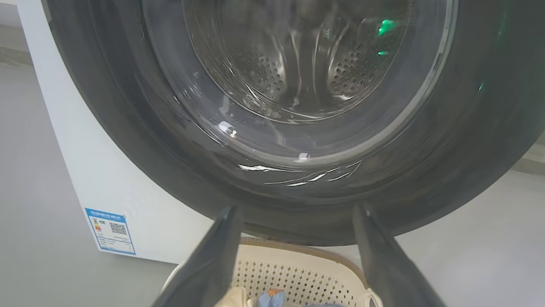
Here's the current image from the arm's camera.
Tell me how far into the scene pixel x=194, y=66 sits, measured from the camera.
About 37.0 centimeters.
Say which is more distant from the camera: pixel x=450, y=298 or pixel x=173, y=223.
Pixel x=450, y=298.
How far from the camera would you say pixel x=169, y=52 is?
About 35.5 centimeters.
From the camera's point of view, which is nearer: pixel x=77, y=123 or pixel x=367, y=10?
Pixel x=367, y=10.
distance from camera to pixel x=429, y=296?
About 6.1 centimeters.
